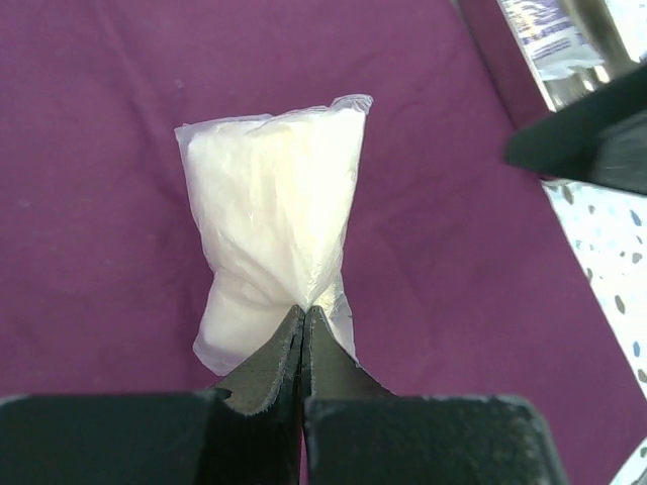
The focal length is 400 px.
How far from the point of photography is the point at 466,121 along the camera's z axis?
34.4 cm

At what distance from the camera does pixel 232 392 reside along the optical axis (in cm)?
7.2

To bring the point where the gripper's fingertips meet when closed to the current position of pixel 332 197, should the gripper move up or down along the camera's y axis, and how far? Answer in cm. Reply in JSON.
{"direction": "up", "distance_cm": 4.1}

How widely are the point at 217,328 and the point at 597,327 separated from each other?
1.184ft

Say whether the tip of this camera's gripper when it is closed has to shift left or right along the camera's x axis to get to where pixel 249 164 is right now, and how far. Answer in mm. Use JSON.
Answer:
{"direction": "left", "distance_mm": 20}

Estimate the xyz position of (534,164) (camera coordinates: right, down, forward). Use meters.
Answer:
(0.091, -0.036, 0.174)

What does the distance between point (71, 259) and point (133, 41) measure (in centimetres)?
14.0

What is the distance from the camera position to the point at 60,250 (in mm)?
210

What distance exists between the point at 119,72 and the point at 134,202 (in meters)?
0.082

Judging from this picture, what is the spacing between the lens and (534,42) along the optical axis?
34.6 cm

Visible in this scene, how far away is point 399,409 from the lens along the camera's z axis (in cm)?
3.3

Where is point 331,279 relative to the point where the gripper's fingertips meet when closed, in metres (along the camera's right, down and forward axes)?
(0.009, -0.012, 0.001)

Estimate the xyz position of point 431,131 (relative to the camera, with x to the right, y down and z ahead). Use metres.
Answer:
(0.084, -0.095, 0.326)

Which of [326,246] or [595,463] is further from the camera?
[595,463]

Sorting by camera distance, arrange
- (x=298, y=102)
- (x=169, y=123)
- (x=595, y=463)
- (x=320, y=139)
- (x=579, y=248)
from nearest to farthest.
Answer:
(x=320, y=139) < (x=169, y=123) < (x=298, y=102) < (x=595, y=463) < (x=579, y=248)

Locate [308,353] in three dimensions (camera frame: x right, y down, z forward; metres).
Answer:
(-0.005, 0.026, 0.096)

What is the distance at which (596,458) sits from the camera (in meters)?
0.333

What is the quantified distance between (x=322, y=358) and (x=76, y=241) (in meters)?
0.185

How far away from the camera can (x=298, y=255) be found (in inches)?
5.41

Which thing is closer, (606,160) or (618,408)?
(606,160)

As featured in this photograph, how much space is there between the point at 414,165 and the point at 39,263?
10.09 inches

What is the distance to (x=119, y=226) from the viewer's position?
22.3 cm

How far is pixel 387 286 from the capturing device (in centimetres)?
28.4

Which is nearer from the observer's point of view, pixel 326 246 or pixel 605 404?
pixel 326 246

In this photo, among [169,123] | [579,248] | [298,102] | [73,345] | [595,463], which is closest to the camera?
[73,345]

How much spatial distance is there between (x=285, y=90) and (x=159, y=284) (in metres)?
0.158

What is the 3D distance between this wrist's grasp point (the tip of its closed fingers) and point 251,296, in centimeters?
2.3
